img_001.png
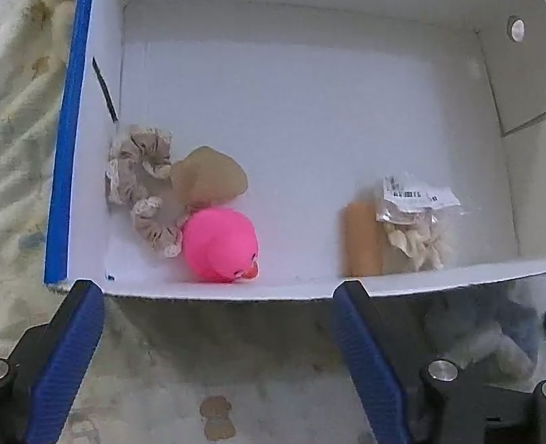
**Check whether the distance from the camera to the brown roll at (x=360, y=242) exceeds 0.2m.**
Yes

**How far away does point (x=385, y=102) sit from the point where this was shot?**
0.312m

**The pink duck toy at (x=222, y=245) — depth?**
0.234m

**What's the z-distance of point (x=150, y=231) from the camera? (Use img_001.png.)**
0.251m

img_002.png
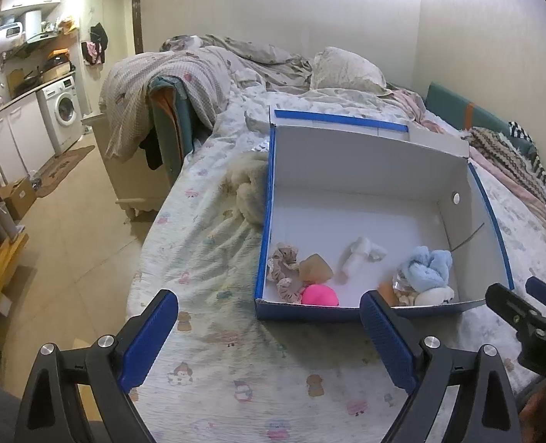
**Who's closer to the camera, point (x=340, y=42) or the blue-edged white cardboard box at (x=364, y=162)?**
The blue-edged white cardboard box at (x=364, y=162)

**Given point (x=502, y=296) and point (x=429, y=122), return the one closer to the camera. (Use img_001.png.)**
Point (x=502, y=296)

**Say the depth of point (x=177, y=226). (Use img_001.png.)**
0.255m

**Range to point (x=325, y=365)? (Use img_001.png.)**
0.252m

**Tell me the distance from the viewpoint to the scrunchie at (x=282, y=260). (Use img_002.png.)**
0.306m

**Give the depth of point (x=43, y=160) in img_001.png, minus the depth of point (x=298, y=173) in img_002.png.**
-0.104m

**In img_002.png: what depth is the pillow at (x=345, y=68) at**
1.025m

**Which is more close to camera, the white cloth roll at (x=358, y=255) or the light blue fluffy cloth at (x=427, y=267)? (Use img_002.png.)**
The light blue fluffy cloth

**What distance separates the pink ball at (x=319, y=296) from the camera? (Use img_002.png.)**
0.273m

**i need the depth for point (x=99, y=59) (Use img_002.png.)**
1.843m

